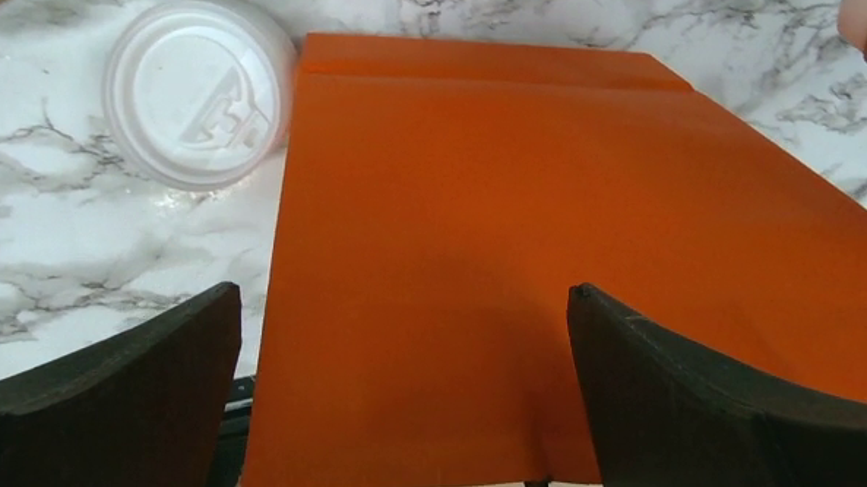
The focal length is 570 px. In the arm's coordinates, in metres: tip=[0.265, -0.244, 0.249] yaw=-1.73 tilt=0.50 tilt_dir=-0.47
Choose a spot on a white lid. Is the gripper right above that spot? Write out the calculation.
White lid: at (199, 72)
Going straight down, the gripper lands at: (392, 239)
Error right in the picture ≈ -0.085 m
Error up in the picture ≈ 0.031 m
Picture right, in the arm's axes = (cos(yaw), sin(yaw)) = (cos(-1.73), sin(-1.73)) = (-0.159, -0.987)
Picture up, in the arm's axes = (-sin(yaw), cos(yaw)) = (0.987, -0.159)
Move = error right * picture right + error up * picture up = -0.085 * (-0.159, -0.987) + 0.031 * (0.987, -0.159) = (0.044, 0.079) m
Goal = tip + move = (0.265, -0.244) + (0.044, 0.079) = (0.309, -0.165) m
Length of the move = sqrt(0.044^2 + 0.079^2) = 0.090 m
Lined up (within 0.02 m)? 0.090 >= 0.02, so no
